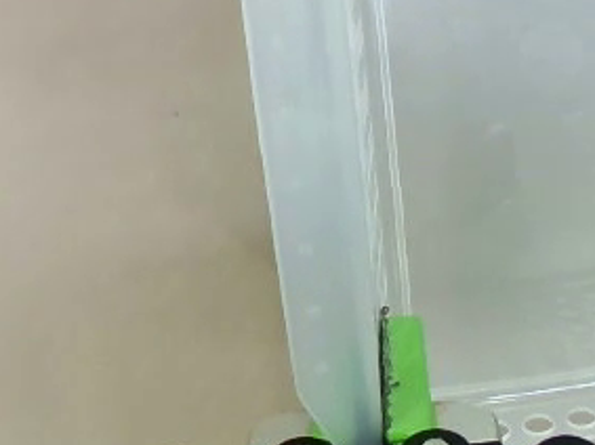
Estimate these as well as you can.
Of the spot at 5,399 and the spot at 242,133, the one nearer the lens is the spot at 242,133.
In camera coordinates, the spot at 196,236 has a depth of 215 mm.
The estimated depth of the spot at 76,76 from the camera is 203 mm.
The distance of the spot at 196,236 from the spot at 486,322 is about 86 mm.
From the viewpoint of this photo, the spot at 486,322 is 212 mm away.
